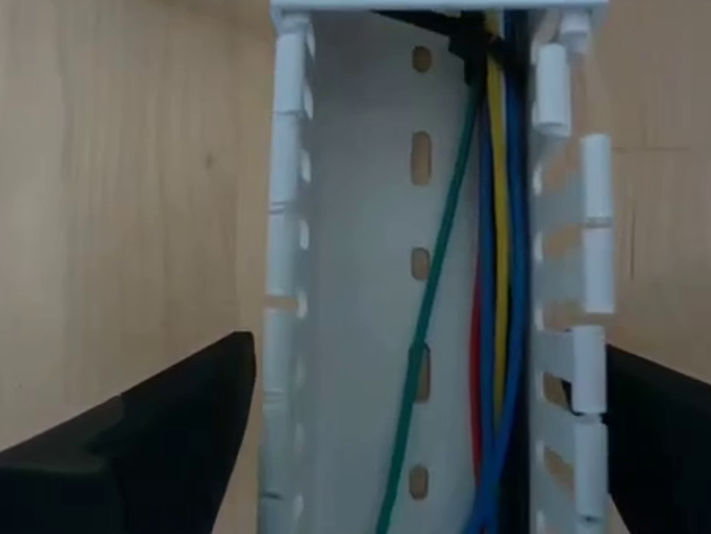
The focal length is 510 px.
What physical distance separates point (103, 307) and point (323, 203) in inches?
2.34

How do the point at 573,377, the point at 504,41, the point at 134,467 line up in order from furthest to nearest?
the point at 504,41, the point at 573,377, the point at 134,467

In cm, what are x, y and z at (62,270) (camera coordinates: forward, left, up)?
(12.7, 7.2, -0.1)

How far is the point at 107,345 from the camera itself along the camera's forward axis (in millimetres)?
124

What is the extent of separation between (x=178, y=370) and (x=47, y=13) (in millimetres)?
107

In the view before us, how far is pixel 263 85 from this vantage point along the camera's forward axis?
0.13m

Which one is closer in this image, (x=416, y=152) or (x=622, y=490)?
(x=622, y=490)

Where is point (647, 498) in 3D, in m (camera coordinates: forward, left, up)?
(0.080, -0.047, -0.037)

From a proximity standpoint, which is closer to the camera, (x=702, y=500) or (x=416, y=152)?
(x=702, y=500)

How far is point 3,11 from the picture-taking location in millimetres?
133

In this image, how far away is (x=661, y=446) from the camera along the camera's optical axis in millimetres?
76

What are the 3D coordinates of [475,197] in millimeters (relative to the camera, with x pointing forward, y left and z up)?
(118, -28, 16)

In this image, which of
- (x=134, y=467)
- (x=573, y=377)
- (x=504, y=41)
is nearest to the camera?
(x=134, y=467)

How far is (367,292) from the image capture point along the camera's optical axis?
119mm

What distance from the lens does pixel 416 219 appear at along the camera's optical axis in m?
0.12

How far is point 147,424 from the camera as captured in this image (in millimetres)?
67

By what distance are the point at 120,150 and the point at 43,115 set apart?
23mm

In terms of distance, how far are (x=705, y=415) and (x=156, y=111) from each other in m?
0.13

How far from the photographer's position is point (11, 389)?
0.13m

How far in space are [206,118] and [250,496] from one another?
0.09 meters

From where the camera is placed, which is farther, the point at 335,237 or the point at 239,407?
the point at 335,237

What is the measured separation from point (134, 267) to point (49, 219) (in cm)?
2.5

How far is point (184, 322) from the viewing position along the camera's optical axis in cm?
12.3
